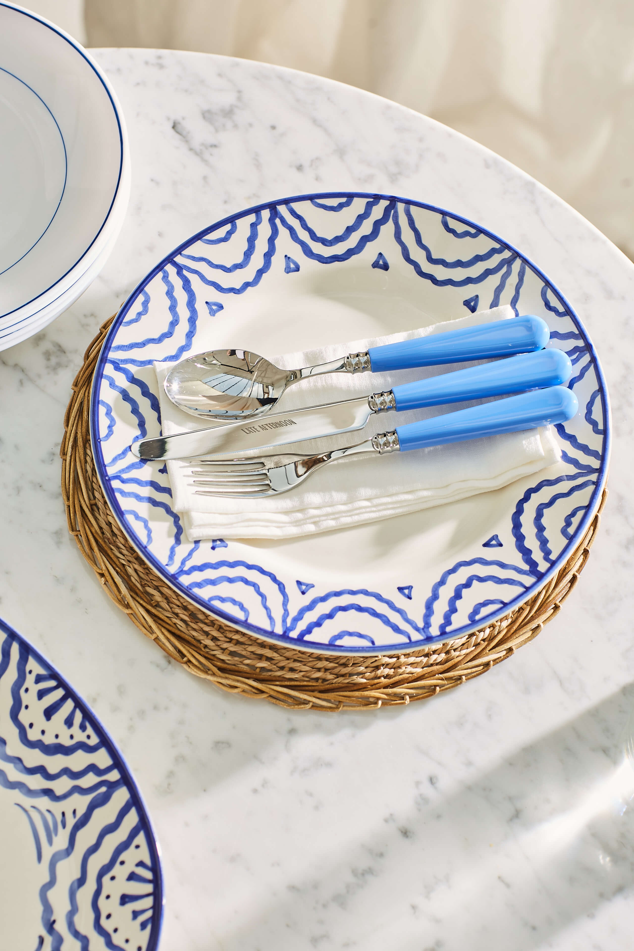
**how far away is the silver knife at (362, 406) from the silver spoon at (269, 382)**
53 mm

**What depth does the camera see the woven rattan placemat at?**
504 mm

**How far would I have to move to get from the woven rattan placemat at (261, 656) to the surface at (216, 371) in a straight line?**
154 mm

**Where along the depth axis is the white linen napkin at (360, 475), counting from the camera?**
516 mm

